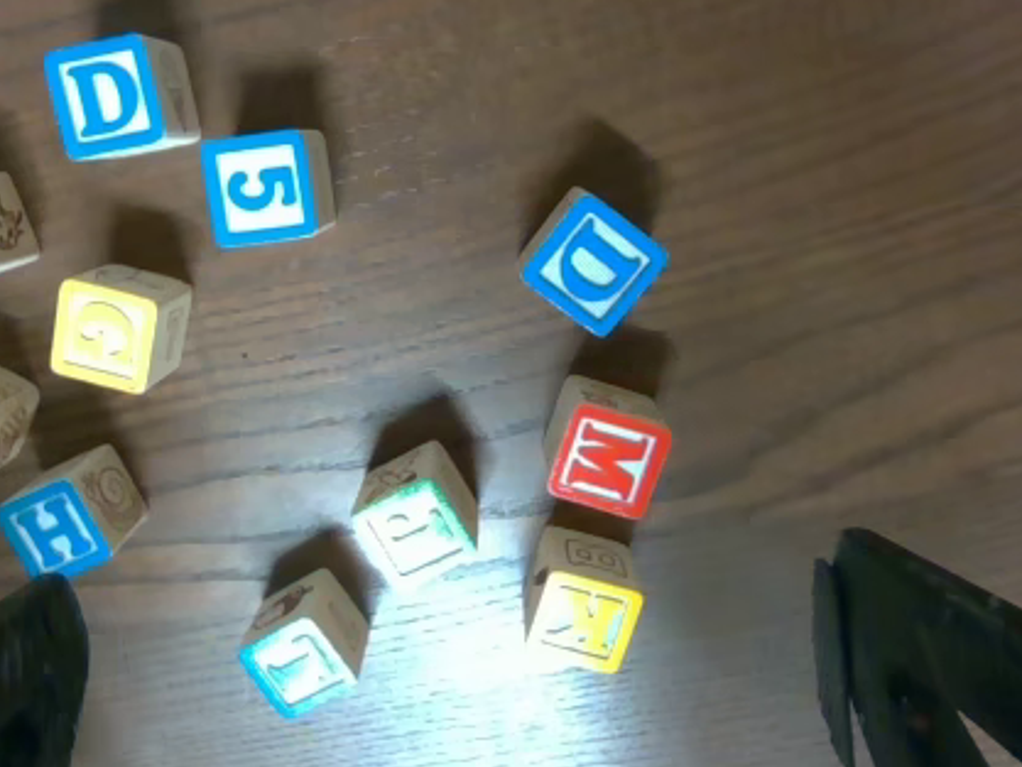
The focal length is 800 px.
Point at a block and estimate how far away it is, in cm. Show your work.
Position in the image: (591, 260)
Opposite edges: (541, 226), (637, 298)
Size in the image = √((637 − 541)² + (298 − 226)²) = 120 px
Physical size ≈ 3.3 cm
Distance from the camera = focal length × physical size ÷ size in the image = 800 × 3.3 ÷ 120 = 22.0 cm
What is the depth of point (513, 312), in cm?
25.7
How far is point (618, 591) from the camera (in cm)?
24.3
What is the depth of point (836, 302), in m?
0.247
